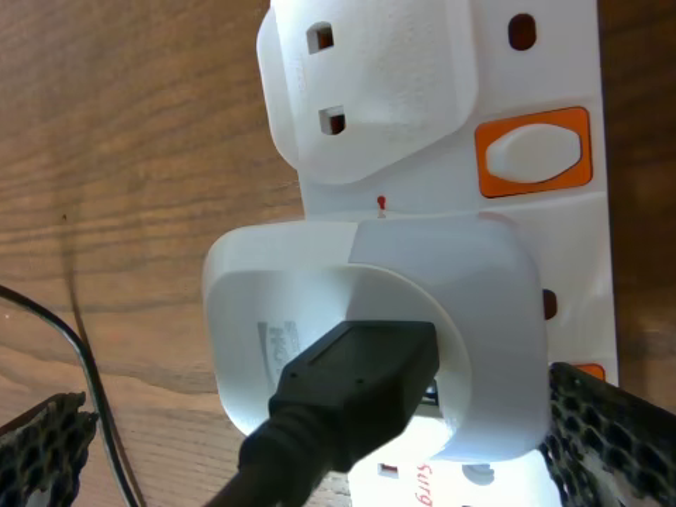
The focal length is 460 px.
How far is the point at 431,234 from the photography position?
0.269 ft

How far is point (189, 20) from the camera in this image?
0.149 m

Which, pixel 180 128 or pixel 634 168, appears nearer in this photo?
pixel 634 168

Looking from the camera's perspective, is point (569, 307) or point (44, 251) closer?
point (569, 307)

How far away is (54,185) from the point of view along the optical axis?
0.193m

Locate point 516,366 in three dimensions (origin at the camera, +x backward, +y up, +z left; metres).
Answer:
(-0.075, -0.018, -0.028)

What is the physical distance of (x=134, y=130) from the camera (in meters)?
0.168

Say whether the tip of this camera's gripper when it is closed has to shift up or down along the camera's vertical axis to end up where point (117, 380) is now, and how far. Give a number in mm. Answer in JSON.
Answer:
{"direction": "down", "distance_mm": 26}

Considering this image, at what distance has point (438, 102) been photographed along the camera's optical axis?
97 millimetres

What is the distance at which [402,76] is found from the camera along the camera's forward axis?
0.099 meters

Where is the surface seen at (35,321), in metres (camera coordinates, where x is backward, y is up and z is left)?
(-0.222, -0.035, 0.156)

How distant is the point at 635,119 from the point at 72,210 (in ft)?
0.666

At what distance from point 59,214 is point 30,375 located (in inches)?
4.01

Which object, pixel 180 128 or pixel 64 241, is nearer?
pixel 180 128

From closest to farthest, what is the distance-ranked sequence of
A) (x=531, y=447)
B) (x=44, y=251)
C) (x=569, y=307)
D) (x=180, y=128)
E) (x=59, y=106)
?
(x=531, y=447) → (x=569, y=307) → (x=180, y=128) → (x=59, y=106) → (x=44, y=251)

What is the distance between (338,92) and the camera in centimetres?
10.6

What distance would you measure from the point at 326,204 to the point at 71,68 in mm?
134

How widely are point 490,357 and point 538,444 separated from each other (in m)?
0.019

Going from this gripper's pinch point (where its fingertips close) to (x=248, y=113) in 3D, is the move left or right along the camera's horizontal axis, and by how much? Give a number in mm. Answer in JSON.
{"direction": "left", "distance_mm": 20}

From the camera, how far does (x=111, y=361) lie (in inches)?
8.01

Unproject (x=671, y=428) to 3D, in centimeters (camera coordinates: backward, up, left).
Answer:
(-7.3, -2.6, -5.0)

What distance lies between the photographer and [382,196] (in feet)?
0.358

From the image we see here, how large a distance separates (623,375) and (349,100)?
0.098m

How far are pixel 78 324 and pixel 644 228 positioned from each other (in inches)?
8.71

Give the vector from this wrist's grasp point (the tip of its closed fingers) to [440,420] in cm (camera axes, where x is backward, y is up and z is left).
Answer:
(1.6, 0.7, -2.6)

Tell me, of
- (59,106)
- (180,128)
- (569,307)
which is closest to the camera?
(569,307)

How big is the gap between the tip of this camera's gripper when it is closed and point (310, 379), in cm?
4.3
